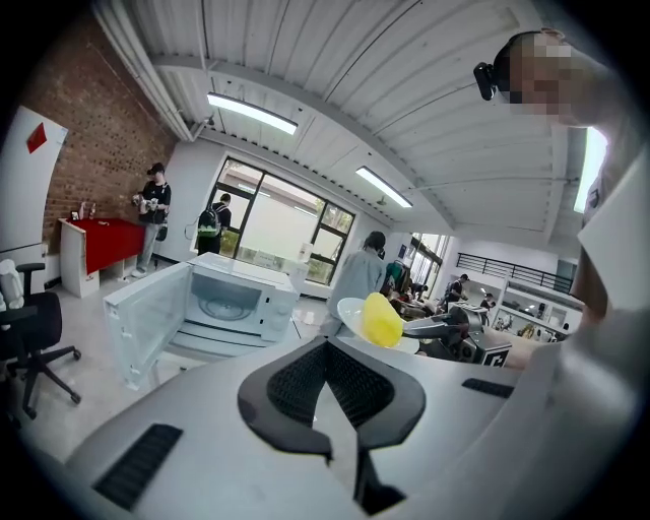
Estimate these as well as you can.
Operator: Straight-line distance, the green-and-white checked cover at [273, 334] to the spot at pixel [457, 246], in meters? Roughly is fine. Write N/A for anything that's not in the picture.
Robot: N/A
Operator: Find the depth of the spot at pixel [364, 176]. I need it in meters. Roughly is fine.
Robot: 2.0 metres
Operator: At which pixel can you see the microwave, and how far away, in meters? Write N/A for anything that's not in the picture.
Robot: [229, 300], 0.7 metres
